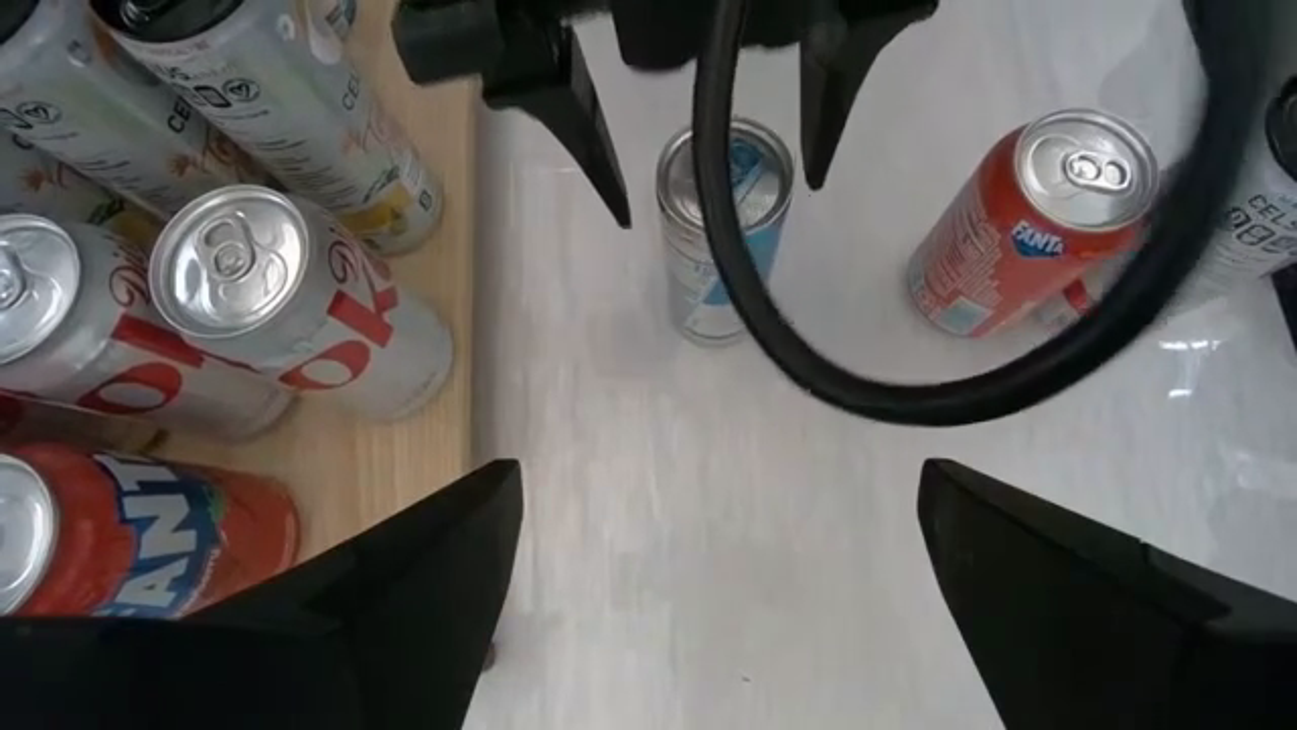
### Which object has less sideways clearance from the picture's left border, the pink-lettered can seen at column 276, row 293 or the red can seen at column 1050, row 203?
the pink-lettered can

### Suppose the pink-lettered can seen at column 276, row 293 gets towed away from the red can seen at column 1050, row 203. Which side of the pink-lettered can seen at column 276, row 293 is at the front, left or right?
left

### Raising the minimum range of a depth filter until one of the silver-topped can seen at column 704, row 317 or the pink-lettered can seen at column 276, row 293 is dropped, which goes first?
the pink-lettered can

